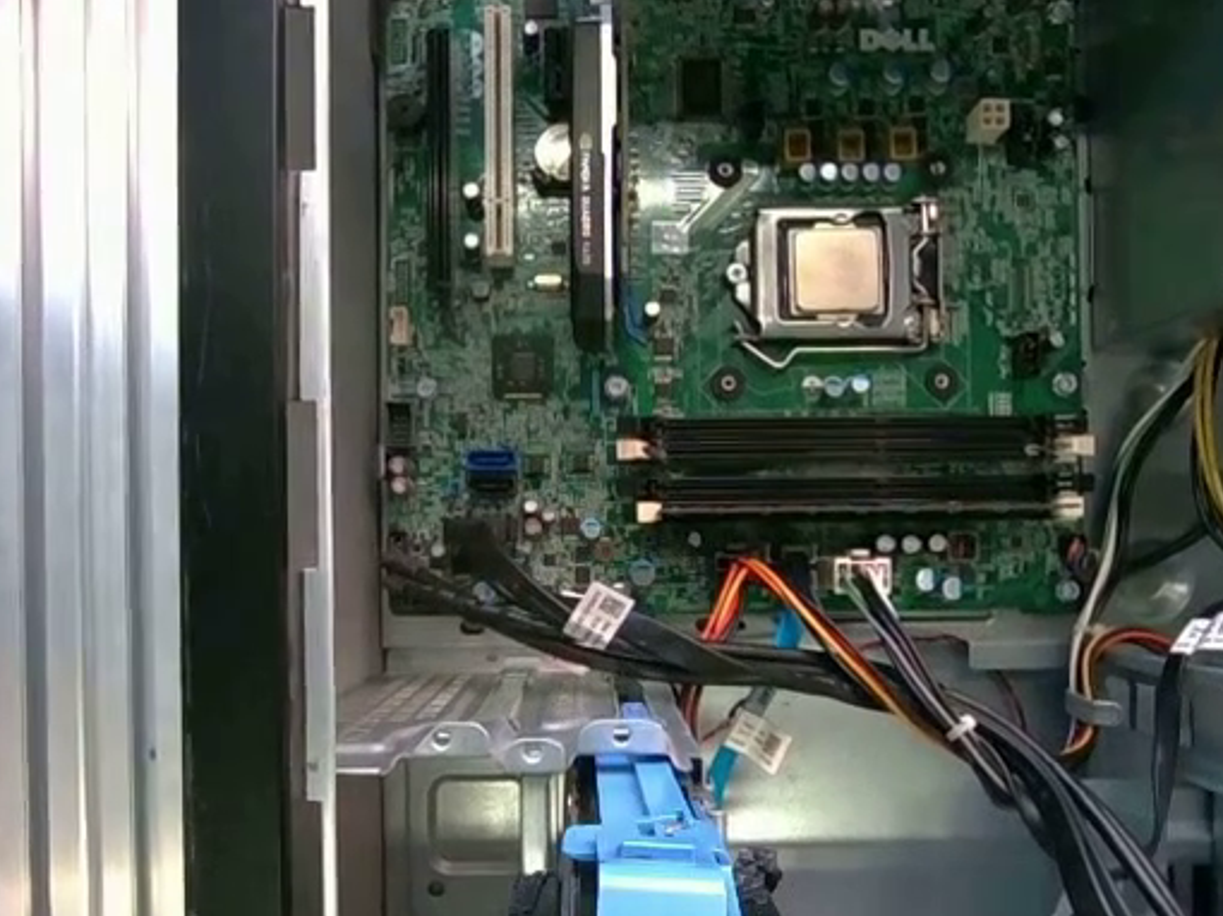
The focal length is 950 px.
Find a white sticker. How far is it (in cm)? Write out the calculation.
Pixel: (603, 605)
Opposite edges: (581, 644), (614, 591)
Apparent size = sqrt((614 - 581)**2 + (644 - 591)**2) = 62 px
Real size ~ 1.8 cm
Distance from the camera = focal length * real size / apparent size = 950 * 1.8 / 62 = 27.6 cm
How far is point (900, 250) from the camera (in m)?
0.33
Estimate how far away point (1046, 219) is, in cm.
33.1
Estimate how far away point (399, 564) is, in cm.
31.3
